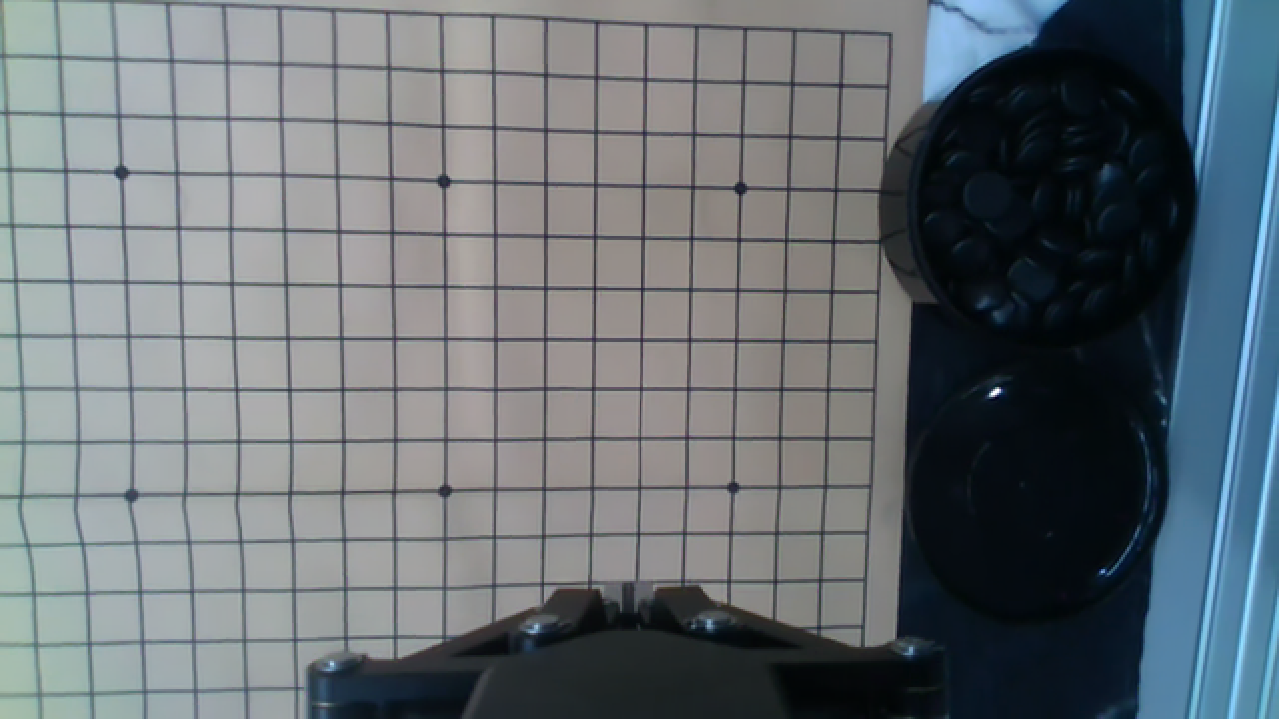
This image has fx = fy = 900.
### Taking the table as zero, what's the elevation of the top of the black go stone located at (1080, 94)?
About 3.8 centimetres.

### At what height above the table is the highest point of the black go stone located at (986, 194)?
About 4.1 centimetres.

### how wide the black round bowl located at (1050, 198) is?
About 13.3 centimetres.

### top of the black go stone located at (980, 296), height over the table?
About 3.6 centimetres.

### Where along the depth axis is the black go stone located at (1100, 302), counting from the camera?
About 39.7 centimetres.

